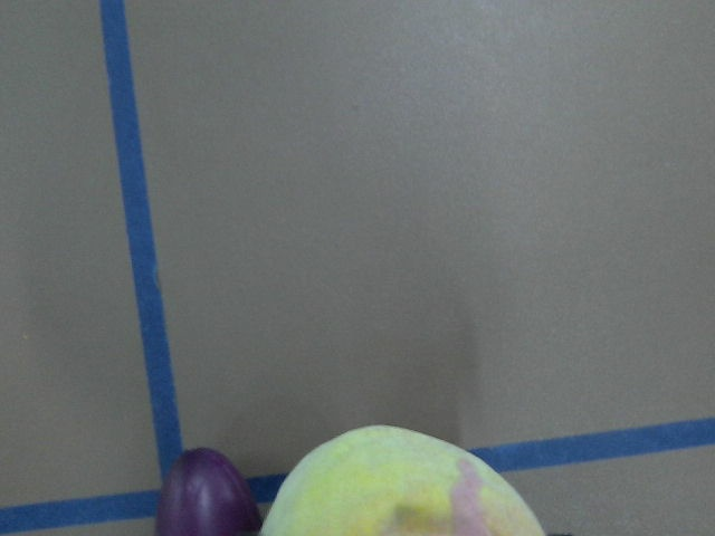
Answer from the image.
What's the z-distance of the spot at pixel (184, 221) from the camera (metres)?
Approx. 0.202 m

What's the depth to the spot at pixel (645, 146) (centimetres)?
Approx. 19.8 cm

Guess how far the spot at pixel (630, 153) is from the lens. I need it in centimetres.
Approx. 19.8 cm

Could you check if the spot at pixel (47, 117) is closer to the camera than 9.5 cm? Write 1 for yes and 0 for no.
0

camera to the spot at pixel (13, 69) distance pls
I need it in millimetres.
Approx. 208 mm

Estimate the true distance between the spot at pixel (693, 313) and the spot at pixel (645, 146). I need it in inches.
Approx. 2.6 in

